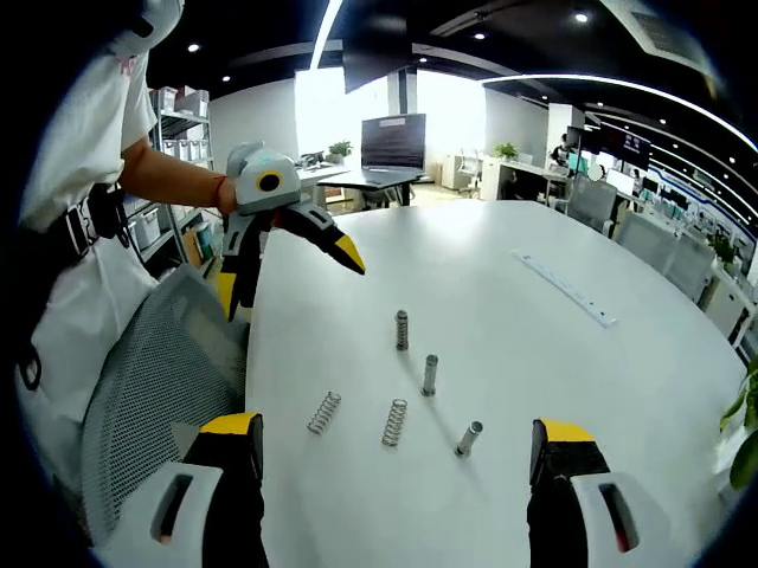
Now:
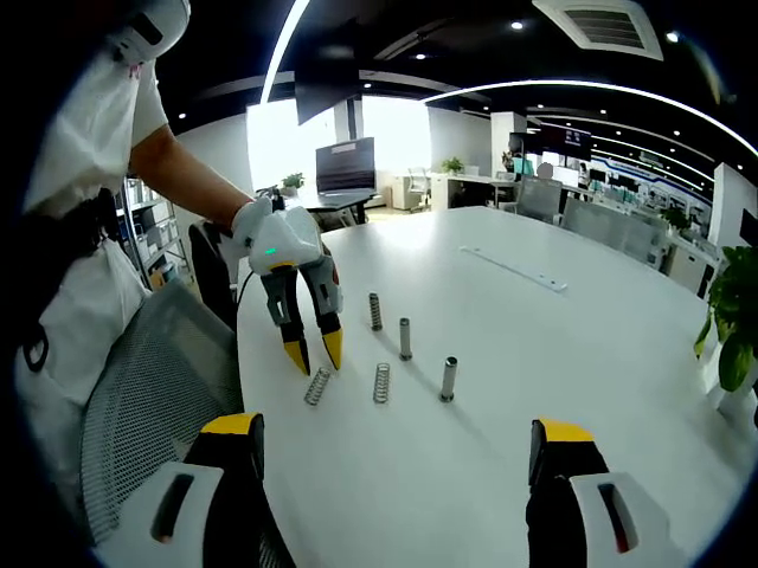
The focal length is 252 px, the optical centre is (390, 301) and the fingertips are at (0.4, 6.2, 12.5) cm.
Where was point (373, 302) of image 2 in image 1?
[401, 321]
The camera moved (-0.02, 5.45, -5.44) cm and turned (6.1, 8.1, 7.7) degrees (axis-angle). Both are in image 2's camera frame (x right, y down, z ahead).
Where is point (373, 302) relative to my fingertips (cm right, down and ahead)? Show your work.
Same point in image 1: (401, 321)
Lens distortion: small
With the camera's turn undone = (401, 321) rotated by (-6.1, -8.1, -7.7) degrees = (370, 349)
Parallax in y = 349 - 302 = 47 px
Pixels from centre = 349 - 301 = 48 px
Depth = (focal length * move down - pixels from centre * move ahead) / parallax = (252 * 5.45 - 48 * (-5.44)) / 47 = (1373.4 - (-261.12)) / 47 = 1634.52 / 47 = 34.8 cm
Right of the camera = (x - centre x) * depth / focal length = (373 - 390) * 34.8 / 252 = -2.3 cm
Down from the camera = (y - centre y) * depth / focal length = (302 - 301) * 34.8 / 252 = 0.1 cm
From the fingertips = (right, down, depth) - fingertips = (-2.3, 0.1, 34.8) - (0.4, 6.2, 12.5) = (-2.7, -6.1, 22.3) cm
Between the fingers? no
